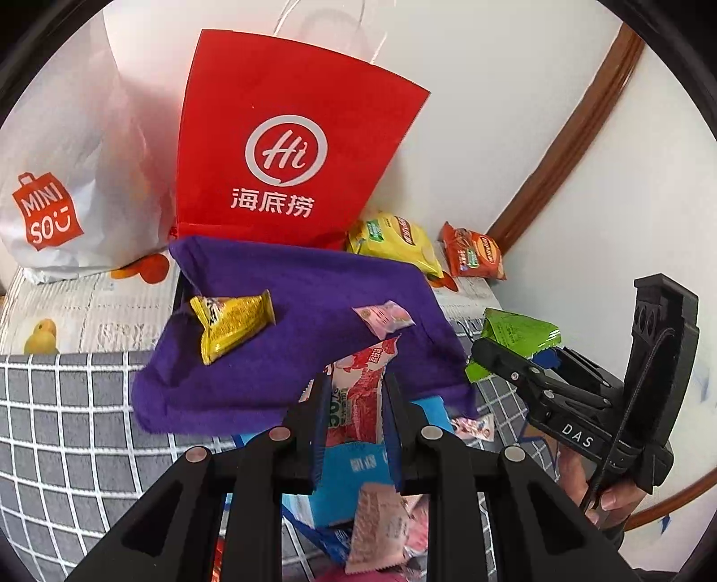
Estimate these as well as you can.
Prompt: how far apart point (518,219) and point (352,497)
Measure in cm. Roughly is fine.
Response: 69

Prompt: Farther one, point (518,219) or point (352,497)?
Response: point (518,219)

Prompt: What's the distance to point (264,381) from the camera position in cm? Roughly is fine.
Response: 25

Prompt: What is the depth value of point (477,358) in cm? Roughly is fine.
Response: 17

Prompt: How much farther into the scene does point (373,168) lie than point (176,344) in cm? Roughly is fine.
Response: 8

